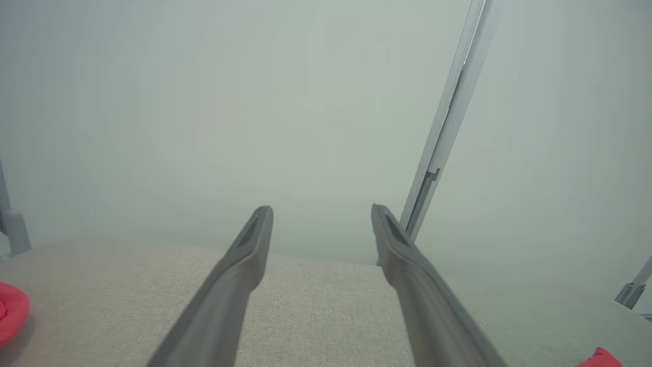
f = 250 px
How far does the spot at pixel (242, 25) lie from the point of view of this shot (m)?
0.494 m
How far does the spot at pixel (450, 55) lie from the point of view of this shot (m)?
0.559 m
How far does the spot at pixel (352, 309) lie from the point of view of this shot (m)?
0.308 m
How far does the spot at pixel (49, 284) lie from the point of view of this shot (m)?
0.260 m
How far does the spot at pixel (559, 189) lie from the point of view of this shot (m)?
0.715 m
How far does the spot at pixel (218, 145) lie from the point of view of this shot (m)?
0.568 m
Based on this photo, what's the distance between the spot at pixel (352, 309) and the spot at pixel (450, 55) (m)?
0.582 m
